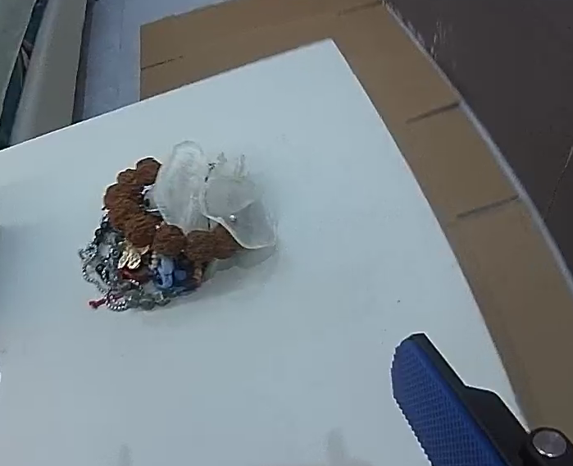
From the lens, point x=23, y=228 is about 14.4 inches away.
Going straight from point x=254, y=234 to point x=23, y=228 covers 7.6 inches.
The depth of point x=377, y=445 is 9.3 inches.
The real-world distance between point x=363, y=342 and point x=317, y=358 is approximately 1.0 inches.
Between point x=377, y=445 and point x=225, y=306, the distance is 4.8 inches.
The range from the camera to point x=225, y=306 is 11.8 inches.
